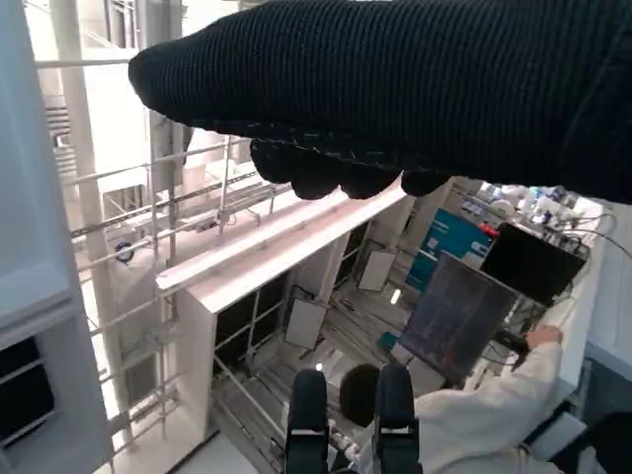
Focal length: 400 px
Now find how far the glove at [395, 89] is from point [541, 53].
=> 0.019 m
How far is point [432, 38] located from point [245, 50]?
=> 0.032 m
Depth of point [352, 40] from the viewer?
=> 0.061 m
